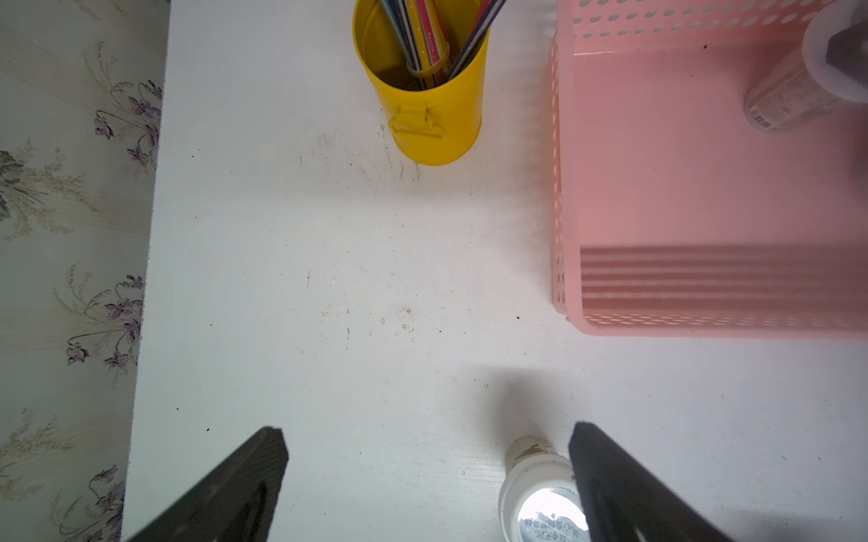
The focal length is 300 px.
Along the gripper's pointing direction, would the basket at (x=709, y=219) lie beyond a 80 millimetres advance? Answer yes or no.
yes
which direction should the robot hand go, and how much, to face the yellow pencil cup straight on
[mm] Answer in a sentence.
In its own frame, the gripper should go toward the yellow pencil cup by 5 millimetres to the right and 78 millimetres up.
How far should the end effector advance along its axis to be level with the yellow pencil cup in mm? Answer in a sentence.
Projected onto the approach axis, the distance from the fingertips to the yellow pencil cup comes to 176 millimetres.
Relative to the gripper, how far over to the left or right is the basket at (x=709, y=219) in mm? Answer in a sentence.
The TCP must translate sideways to align with the basket at (x=709, y=219), by 247 millimetres to the right.
